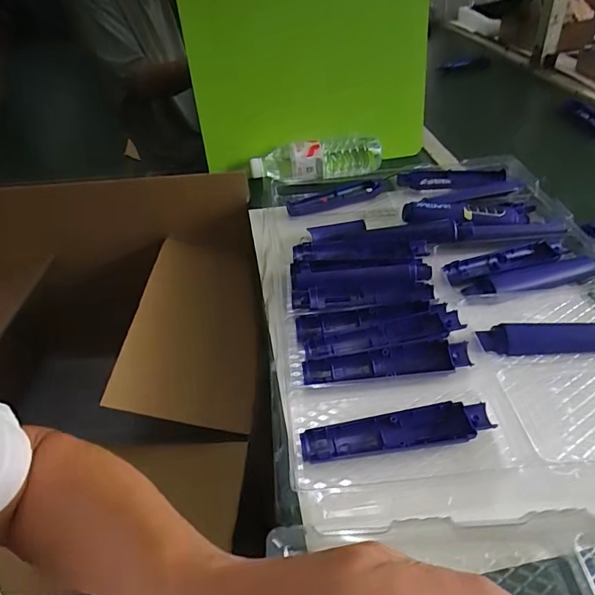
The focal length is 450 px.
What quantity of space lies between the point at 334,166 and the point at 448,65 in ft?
2.566

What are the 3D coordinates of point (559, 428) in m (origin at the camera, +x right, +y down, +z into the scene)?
(0.232, 0.116, 0.400)

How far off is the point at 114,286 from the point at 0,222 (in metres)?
0.241

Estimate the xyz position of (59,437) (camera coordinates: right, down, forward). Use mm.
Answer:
(-187, 110, 362)

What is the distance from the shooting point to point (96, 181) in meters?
0.752

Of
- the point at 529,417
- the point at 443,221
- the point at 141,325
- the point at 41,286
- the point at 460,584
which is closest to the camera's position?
the point at 460,584

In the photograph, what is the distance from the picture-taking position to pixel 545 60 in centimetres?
124.9

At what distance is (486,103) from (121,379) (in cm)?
132.9

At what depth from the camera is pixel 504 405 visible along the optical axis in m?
0.424

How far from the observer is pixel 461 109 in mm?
1417

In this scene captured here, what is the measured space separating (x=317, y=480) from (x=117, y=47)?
117.9 cm

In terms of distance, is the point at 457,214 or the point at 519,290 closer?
the point at 519,290

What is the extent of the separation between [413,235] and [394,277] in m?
0.078

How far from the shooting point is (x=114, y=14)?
1122 millimetres

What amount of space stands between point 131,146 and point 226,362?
1.243m

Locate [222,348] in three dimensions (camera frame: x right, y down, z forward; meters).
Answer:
(-0.125, 0.085, 0.763)

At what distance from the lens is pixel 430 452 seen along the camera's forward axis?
1.306 ft

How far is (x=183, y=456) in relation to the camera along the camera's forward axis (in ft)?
1.869

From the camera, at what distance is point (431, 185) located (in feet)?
2.491

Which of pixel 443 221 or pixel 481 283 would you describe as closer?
pixel 481 283

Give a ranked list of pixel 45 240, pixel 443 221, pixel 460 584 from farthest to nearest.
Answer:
pixel 45 240
pixel 443 221
pixel 460 584

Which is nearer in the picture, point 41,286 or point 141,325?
point 141,325

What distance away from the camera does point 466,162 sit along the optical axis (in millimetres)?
783
